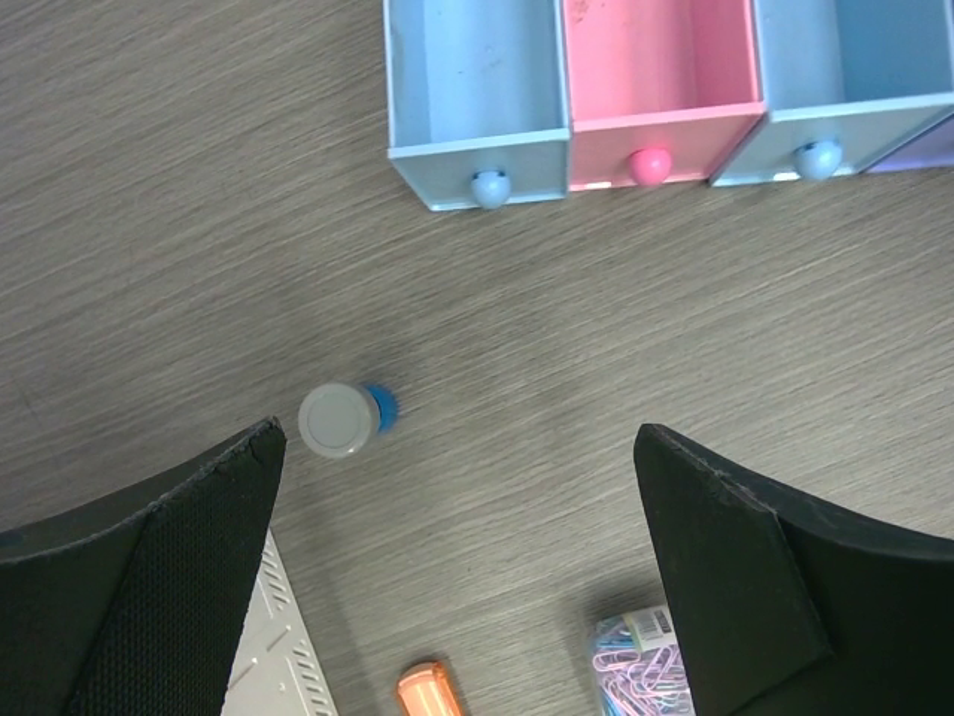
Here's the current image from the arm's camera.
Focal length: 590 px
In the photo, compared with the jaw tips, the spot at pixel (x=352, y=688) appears lower.
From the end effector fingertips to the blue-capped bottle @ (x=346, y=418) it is 109 millimeters.
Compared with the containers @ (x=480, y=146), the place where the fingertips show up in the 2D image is lower.
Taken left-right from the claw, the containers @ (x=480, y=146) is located 5 millimeters right.
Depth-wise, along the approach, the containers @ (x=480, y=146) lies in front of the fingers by 131 millimeters.
